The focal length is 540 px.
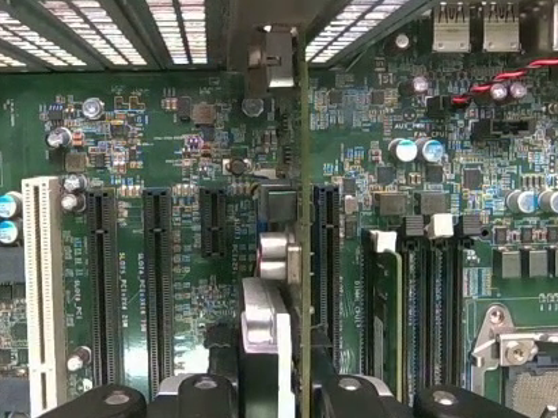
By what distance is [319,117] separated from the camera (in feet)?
0.656

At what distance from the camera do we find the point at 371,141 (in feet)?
0.666

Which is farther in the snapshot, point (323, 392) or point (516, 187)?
point (516, 187)

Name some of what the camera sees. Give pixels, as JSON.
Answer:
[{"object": "gpu", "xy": [280, 287]}]

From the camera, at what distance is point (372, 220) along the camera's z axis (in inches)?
8.11

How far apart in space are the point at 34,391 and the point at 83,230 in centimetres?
5.9

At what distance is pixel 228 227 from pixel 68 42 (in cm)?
9.0

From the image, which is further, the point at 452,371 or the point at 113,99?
the point at 452,371

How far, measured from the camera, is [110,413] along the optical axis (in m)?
0.092

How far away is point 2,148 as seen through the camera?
0.187 meters

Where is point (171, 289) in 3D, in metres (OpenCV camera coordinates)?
(-0.040, 0.030, 0.199)

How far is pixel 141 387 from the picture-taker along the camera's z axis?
20.1 centimetres

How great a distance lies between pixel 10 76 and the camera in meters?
0.185

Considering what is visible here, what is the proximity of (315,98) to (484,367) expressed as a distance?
0.399 ft

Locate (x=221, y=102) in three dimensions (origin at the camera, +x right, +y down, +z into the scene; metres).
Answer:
(-0.021, -0.039, 0.195)

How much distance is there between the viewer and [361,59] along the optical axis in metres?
0.199

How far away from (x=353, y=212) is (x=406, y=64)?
0.059 metres

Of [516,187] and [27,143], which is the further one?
[516,187]
